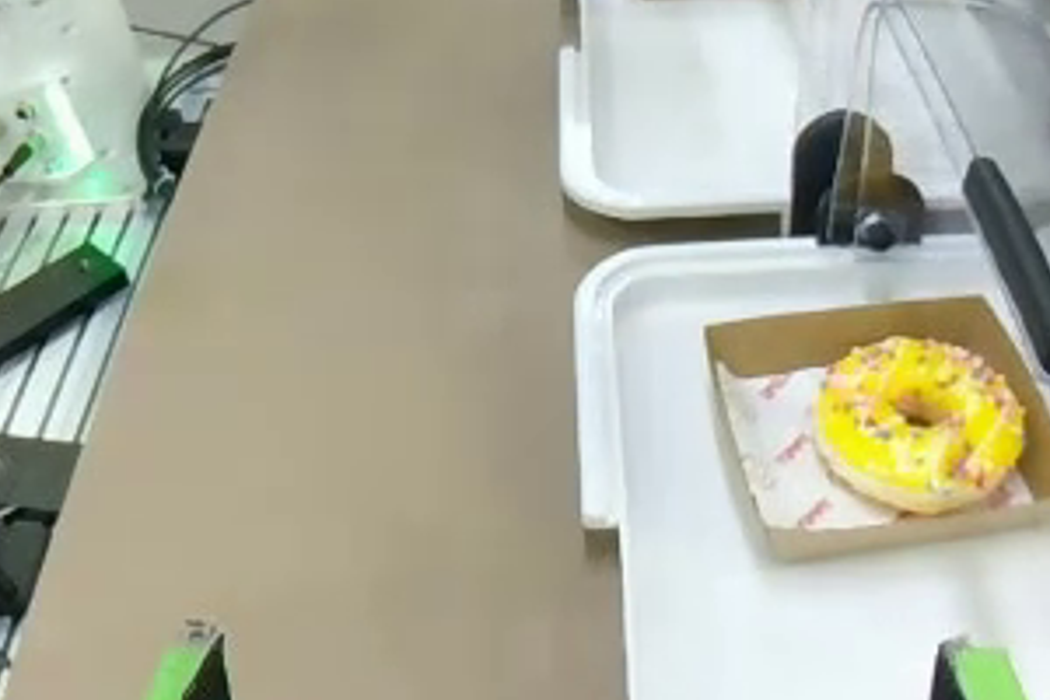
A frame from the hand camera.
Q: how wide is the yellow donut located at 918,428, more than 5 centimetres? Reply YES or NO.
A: YES.
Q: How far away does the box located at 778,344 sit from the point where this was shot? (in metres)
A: It's about 0.597 metres away.
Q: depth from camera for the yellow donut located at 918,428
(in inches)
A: I'd estimate 21.2 inches.
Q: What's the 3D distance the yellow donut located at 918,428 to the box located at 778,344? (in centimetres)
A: That's roughly 8.7 centimetres.
